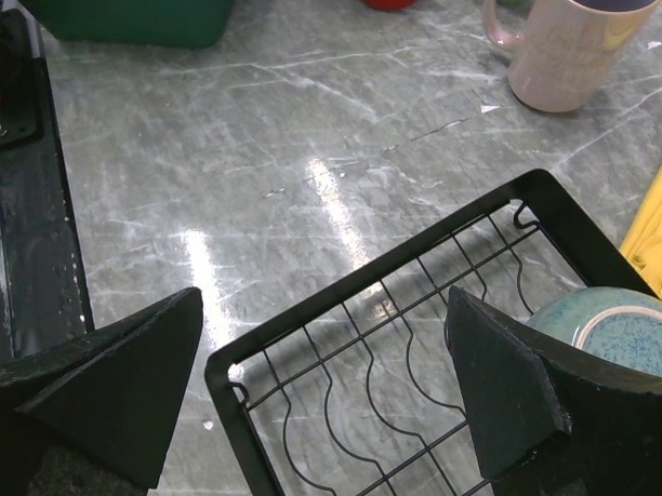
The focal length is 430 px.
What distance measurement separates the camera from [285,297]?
36.6cm

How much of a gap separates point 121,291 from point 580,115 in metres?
0.47

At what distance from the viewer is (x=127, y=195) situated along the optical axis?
41.6 centimetres

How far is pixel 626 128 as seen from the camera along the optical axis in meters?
0.40

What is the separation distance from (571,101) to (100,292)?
46.7cm

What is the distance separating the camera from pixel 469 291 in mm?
355

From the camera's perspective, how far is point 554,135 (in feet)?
1.32

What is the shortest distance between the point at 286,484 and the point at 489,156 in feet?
1.09

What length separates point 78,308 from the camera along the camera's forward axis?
375mm

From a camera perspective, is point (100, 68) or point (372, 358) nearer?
point (372, 358)

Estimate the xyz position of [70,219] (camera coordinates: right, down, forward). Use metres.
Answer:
(-0.251, -0.027, 0.410)

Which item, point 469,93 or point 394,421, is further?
point 469,93

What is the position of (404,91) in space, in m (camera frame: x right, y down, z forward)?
(0.075, -0.162, 0.436)

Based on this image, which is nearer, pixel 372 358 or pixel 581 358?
pixel 581 358

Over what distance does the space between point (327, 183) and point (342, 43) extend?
0.18m

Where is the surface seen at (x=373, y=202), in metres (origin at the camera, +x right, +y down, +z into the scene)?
(0.039, -0.042, 0.392)

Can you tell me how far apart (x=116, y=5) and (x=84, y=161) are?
0.530 ft

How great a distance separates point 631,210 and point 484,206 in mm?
157

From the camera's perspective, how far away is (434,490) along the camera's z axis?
0.30 m

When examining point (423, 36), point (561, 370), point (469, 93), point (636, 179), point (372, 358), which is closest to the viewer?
point (561, 370)

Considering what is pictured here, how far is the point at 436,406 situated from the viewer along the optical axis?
1.066 feet

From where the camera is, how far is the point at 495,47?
1.473 feet

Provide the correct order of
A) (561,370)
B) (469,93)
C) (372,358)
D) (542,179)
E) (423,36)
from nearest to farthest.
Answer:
(561,370) → (542,179) → (372,358) → (469,93) → (423,36)
